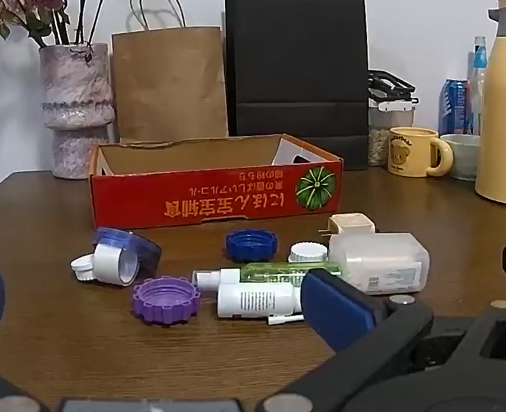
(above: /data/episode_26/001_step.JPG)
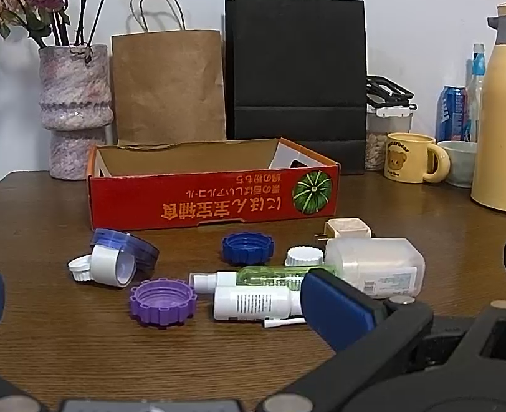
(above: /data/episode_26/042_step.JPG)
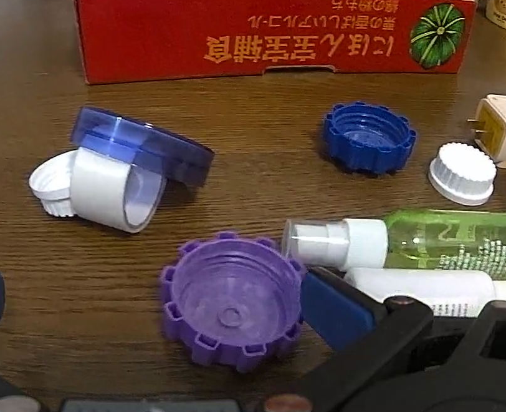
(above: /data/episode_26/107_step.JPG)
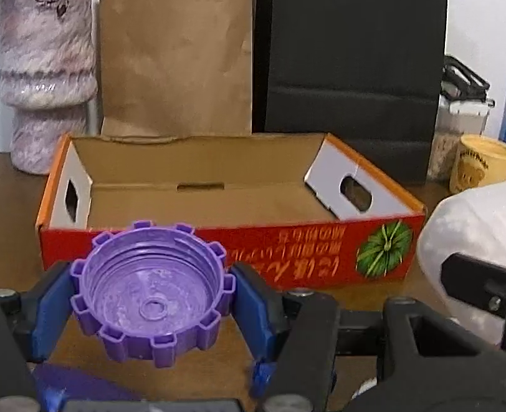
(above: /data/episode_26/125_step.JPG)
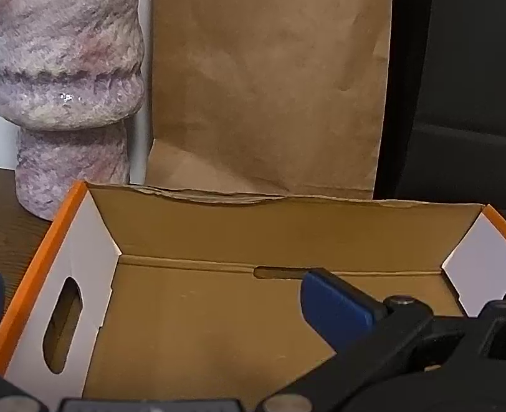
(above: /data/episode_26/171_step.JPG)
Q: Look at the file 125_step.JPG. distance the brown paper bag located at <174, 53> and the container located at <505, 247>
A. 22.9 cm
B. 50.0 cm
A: B.
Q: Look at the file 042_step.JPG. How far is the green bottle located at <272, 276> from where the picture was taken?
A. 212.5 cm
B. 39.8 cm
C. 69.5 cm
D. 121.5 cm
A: B.
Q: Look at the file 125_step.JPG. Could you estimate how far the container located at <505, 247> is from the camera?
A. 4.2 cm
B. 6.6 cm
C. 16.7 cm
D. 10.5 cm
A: C.
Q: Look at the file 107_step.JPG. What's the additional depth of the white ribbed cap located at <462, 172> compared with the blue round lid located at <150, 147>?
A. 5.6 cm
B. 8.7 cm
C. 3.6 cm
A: A.
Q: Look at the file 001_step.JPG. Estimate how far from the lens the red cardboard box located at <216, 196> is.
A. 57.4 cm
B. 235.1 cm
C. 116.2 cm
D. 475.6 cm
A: A.
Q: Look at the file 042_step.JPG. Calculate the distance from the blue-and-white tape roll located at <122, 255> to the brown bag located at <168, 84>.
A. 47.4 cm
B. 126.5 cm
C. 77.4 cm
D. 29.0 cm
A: A.
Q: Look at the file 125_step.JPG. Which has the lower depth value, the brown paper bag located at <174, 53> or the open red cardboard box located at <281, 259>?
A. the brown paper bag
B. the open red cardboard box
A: B.
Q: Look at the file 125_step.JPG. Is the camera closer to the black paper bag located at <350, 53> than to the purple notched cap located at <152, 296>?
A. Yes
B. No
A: B.
